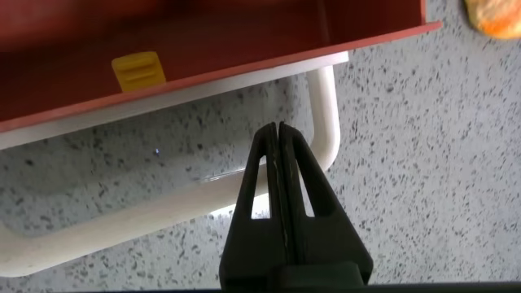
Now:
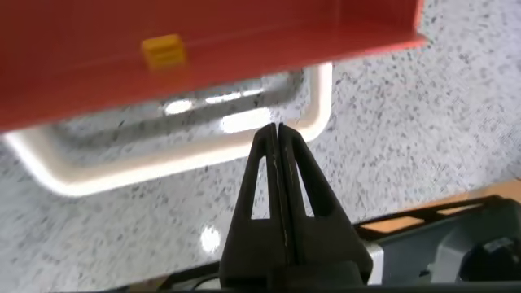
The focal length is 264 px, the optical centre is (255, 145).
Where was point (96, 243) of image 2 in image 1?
out of view
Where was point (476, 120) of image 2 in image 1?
[484, 273]
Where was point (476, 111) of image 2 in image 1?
[482, 266]
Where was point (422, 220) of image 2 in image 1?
out of view
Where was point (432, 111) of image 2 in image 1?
[444, 276]
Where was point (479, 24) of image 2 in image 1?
[464, 210]
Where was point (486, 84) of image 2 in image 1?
[483, 246]
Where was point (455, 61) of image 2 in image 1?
[452, 237]
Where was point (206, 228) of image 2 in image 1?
out of view
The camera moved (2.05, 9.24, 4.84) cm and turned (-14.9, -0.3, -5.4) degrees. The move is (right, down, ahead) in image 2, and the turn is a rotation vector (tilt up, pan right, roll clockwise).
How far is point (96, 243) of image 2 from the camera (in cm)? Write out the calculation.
Match in image 1: out of view, so can't triangulate
Estimated depth ≈ 19.1 cm
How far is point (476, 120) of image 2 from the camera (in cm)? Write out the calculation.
Match in image 1: (484, 273)
Lens distortion: small
Corrected for the turn = (484, 273) rotated by (14.9, 0.3, 5.4) degrees = (456, 215)
Disparity in y = 215 − 120 = 95 px
Pixels from centre = 215 − 145 = 70 px
Depth = (focal length × move down − pixels from centre × move ahead) / disparity = (264 × 9.24 − 70 × 4.84) / 95 = (2439.36 − 338.8) / 95 = 2100.56 / 95 = 22.1 cm
